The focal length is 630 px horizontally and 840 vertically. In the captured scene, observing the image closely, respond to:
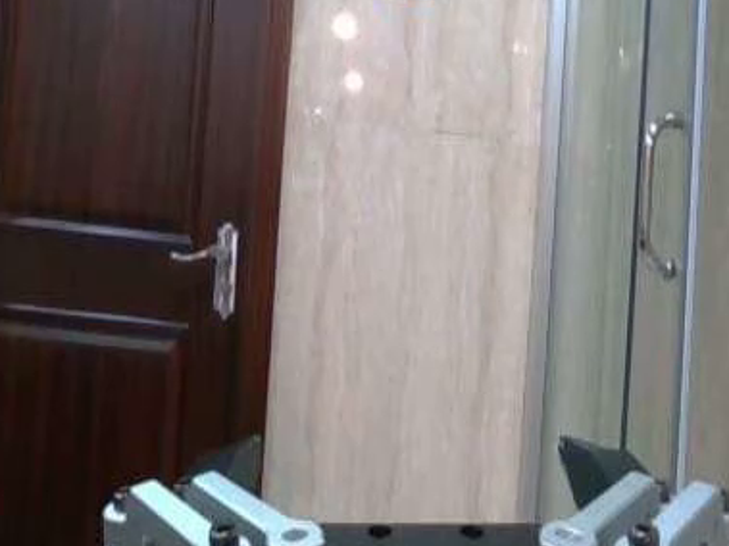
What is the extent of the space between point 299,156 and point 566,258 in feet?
1.817

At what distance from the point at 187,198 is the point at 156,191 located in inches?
2.62

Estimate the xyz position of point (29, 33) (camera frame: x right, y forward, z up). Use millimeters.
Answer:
(-709, 1342, 382)

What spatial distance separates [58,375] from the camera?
134.9cm

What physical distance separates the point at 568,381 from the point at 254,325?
0.625 m

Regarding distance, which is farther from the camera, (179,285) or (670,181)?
(179,285)

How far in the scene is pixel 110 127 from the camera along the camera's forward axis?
1347mm

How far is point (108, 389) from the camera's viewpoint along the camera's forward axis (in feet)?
4.431

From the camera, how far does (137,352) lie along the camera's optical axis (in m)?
1.350

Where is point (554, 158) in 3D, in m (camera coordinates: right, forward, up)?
(0.379, 1.232, 0.171)

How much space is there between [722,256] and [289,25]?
960mm

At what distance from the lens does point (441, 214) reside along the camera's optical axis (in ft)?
4.129

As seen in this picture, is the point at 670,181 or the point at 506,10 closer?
the point at 670,181

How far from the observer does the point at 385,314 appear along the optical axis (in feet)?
4.117

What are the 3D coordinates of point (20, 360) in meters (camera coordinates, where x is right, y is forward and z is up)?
(-0.723, 1.346, -0.137)

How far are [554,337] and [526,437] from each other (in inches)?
6.24

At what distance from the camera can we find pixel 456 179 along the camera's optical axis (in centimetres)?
126.0

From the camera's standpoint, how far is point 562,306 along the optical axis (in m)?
1.243

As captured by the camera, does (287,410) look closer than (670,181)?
No

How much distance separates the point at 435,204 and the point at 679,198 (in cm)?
51.9

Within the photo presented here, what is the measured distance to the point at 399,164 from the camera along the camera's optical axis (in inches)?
49.52
